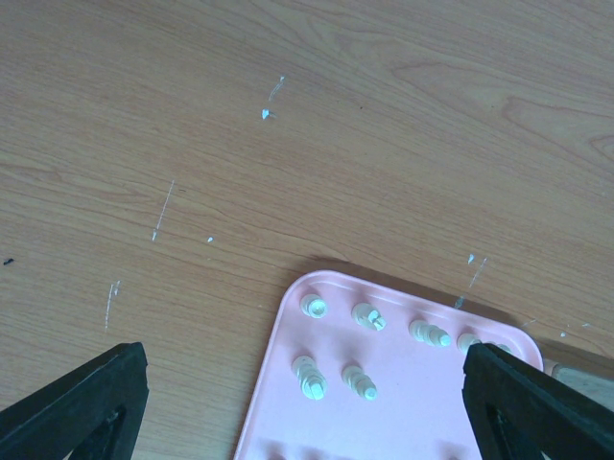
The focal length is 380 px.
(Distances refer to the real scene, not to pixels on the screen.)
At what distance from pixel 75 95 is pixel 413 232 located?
0.279m

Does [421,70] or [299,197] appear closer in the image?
[299,197]

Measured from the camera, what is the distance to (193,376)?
0.883ft

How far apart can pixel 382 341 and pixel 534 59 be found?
0.291 metres

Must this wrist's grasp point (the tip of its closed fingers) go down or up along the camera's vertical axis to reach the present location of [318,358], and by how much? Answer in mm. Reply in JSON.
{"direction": "down", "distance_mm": 61}

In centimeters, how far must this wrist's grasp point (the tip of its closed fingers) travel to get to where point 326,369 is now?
20.0

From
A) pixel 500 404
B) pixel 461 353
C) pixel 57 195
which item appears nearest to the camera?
pixel 500 404

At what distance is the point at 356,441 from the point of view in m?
0.281

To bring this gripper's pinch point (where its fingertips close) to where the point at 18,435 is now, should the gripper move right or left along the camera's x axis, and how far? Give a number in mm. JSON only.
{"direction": "left", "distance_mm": 43}

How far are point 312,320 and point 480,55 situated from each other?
27.5 centimetres

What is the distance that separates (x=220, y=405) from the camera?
0.270 metres

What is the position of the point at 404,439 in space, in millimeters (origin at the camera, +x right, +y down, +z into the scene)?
(78, 160, 287)

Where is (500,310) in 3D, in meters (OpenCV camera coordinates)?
(0.165, 0.065, 0.312)

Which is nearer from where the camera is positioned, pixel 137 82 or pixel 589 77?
pixel 137 82

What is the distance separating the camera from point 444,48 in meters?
0.327

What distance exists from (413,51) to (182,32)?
0.628ft

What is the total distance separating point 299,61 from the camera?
0.998ft

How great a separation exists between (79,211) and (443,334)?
0.890 ft

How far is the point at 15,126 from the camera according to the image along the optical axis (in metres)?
0.265

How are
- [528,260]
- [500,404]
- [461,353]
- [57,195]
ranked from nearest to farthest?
[500,404], [57,195], [461,353], [528,260]

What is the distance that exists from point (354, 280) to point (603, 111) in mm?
293

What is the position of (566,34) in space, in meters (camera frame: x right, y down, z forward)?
(0.247, -0.186, 0.349)

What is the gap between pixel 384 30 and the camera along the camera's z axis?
0.319m

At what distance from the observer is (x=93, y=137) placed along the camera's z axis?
0.897ft

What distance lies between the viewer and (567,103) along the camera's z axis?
0.342 meters

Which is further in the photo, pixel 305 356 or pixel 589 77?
pixel 589 77

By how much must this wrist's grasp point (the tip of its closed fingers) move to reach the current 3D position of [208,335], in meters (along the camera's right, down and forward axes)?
(-0.070, 0.042, 0.178)
